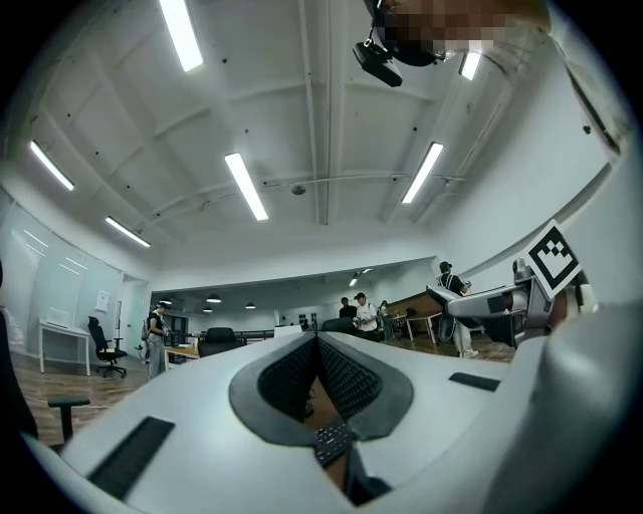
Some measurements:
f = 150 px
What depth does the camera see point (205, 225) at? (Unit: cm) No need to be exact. 367
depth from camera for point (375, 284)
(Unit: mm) 5909
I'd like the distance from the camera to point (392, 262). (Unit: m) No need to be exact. 3.54
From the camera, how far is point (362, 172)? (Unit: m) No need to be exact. 2.73
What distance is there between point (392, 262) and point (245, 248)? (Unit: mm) 3756
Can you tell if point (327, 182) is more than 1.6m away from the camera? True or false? True.
